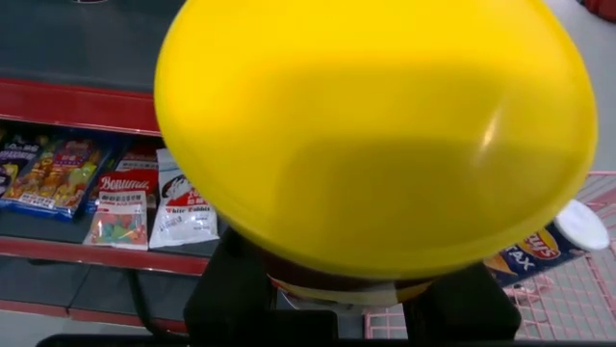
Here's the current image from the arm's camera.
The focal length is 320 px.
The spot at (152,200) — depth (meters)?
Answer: 0.677 meters from the camera.
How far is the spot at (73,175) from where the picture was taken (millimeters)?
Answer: Looks like 700 millimeters.
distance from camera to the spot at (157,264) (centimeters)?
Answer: Close to 65.8 centimeters.
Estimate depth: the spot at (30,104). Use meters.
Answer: It's 0.303 meters away.
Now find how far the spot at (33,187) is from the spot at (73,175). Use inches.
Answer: Approximately 3.0 inches.
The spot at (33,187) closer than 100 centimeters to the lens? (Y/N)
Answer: Y
